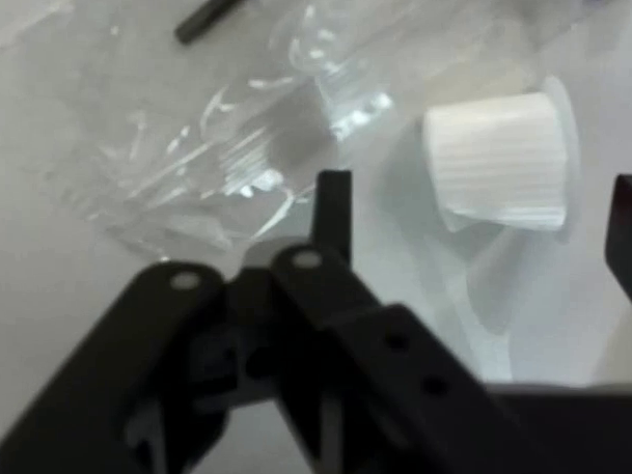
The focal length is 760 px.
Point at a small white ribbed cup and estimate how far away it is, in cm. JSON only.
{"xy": [500, 142], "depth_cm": 14.9}
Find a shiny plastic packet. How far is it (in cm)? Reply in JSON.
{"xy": [177, 137], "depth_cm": 15.8}
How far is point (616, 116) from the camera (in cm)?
18.0
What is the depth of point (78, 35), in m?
0.14
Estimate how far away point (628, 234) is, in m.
0.16
